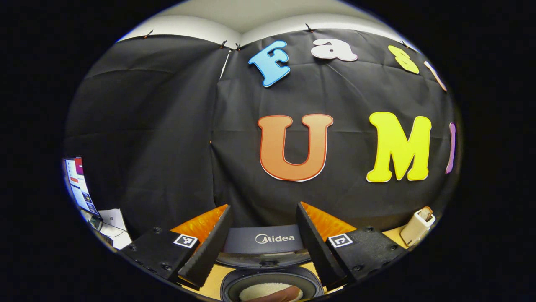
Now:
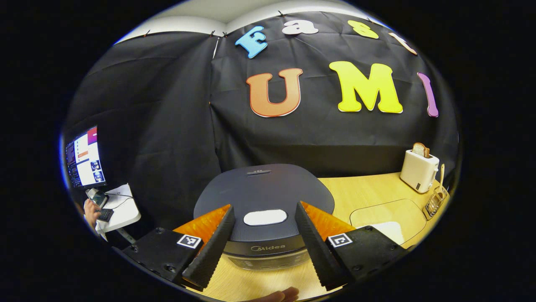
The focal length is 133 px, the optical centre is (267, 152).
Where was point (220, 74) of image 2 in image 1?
[225, 104]
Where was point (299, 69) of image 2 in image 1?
[329, 117]
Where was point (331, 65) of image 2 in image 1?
[371, 118]
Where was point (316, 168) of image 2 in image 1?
hidden
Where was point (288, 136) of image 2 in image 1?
hidden
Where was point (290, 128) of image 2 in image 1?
[306, 196]
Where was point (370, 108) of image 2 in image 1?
[399, 177]
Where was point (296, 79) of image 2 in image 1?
[324, 132]
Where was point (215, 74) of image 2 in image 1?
[220, 103]
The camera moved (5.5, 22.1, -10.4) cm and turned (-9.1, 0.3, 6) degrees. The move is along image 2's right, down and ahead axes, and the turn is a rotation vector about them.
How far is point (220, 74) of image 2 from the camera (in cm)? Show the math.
Same point in image 1: (225, 104)
Lens distortion: too large to triangulate
Depth by eye ≈ 69.8 cm
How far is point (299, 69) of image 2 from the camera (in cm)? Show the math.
Same point in image 1: (329, 117)
Lens distortion: too large to triangulate
Depth by eye ≈ 52.4 cm
